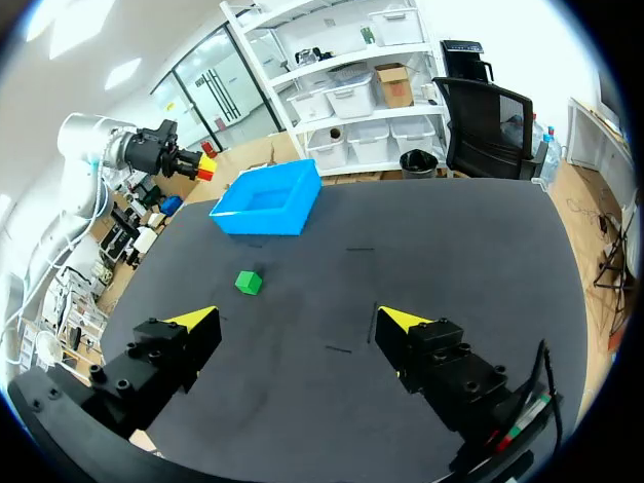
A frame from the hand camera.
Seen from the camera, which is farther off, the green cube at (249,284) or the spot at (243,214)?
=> the spot at (243,214)
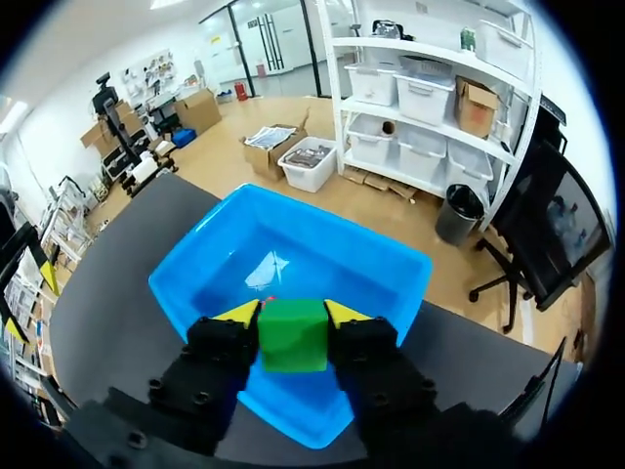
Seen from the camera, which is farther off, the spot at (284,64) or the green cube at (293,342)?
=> the spot at (284,64)
